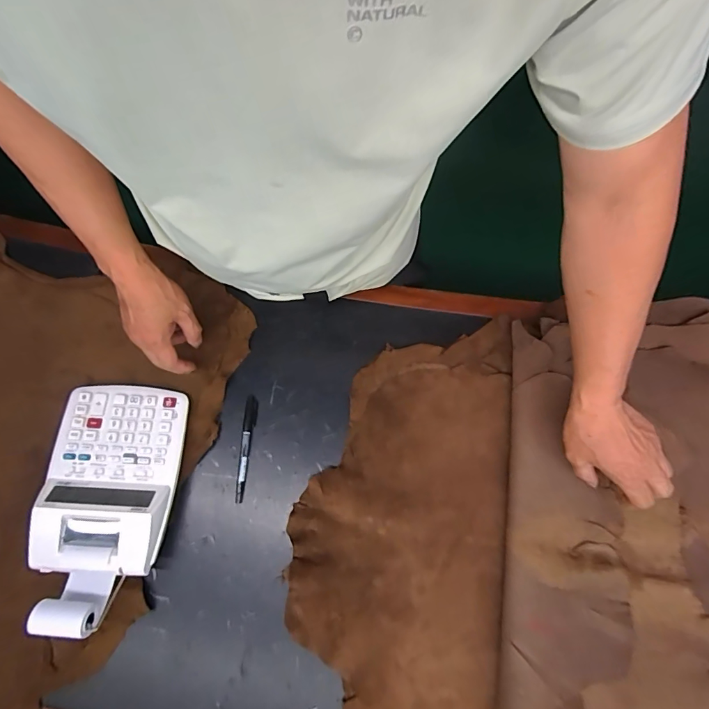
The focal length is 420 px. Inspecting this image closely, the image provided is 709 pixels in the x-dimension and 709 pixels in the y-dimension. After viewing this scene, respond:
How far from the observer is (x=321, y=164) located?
10.90 inches

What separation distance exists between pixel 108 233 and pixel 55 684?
1.764ft

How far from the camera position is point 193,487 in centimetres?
55.6

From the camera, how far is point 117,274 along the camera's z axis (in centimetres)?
46.2

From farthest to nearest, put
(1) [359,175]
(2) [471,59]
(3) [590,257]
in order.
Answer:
(3) [590,257] > (1) [359,175] > (2) [471,59]

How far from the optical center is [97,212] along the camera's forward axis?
1.400 feet

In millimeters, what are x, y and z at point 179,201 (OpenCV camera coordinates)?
(-136, -119, 324)

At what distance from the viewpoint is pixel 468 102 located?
8.95 inches

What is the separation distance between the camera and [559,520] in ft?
1.641

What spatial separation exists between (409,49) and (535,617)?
1.804 feet

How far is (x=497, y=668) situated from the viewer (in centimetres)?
47.9

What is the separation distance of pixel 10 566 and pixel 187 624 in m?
0.244

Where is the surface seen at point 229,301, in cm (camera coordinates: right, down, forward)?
(-18.9, -8.1, 63.2)

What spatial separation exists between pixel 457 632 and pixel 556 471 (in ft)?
0.733

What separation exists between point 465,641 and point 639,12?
1.881 feet

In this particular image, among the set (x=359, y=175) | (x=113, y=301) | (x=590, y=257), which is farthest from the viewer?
(x=113, y=301)

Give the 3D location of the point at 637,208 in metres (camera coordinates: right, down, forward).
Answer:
(0.209, -0.108, 0.308)

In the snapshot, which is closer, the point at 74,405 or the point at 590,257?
the point at 590,257

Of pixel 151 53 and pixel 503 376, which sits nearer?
pixel 151 53

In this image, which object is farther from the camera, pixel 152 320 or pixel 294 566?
pixel 294 566

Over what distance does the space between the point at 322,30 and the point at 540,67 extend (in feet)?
0.407

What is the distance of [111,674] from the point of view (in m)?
0.509

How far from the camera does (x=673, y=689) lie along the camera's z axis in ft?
1.478
